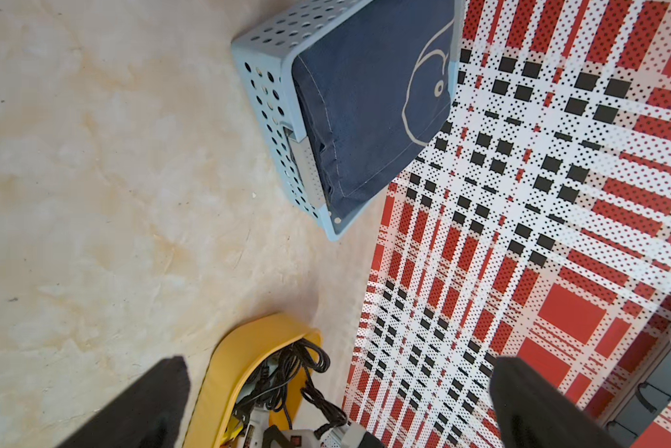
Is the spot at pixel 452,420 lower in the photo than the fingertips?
yep

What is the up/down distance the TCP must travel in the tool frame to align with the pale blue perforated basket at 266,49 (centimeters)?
up by 6.4 cm

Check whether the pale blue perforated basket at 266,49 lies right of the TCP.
nope

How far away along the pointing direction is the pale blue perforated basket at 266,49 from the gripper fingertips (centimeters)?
roughly 20.2 cm

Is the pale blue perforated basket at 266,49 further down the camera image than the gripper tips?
nope

